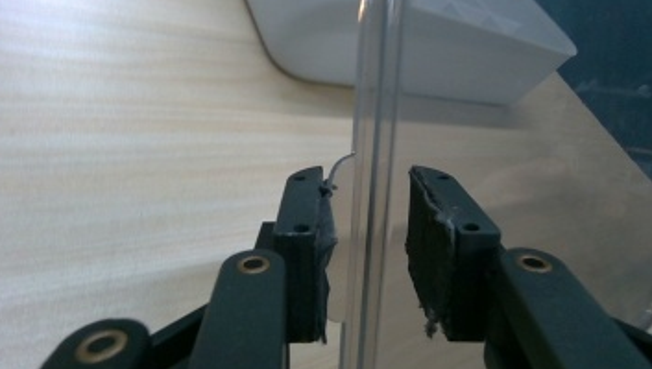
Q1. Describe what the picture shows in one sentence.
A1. A dark two-fingered gripper is open around the edge of a clear, see-through object, with a white container behind it on a light wood-grain surface.

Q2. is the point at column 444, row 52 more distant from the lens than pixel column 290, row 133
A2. no

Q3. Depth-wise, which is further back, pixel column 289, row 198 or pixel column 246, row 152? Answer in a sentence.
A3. Pixel column 246, row 152, it's more distant.

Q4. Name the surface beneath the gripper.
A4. A light wood-grain tabletop

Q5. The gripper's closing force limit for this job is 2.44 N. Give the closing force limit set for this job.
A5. 2.44 N

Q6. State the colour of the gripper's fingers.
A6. Black

